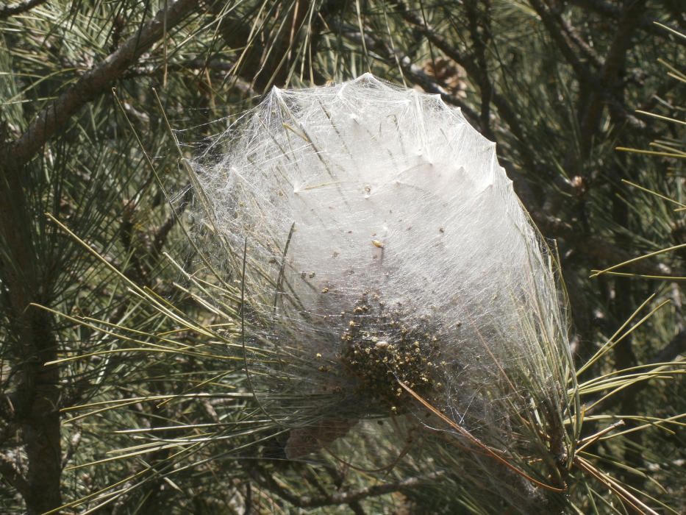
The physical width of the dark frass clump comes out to 4.9 centimeters.
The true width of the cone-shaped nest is 14.7 centimeters.
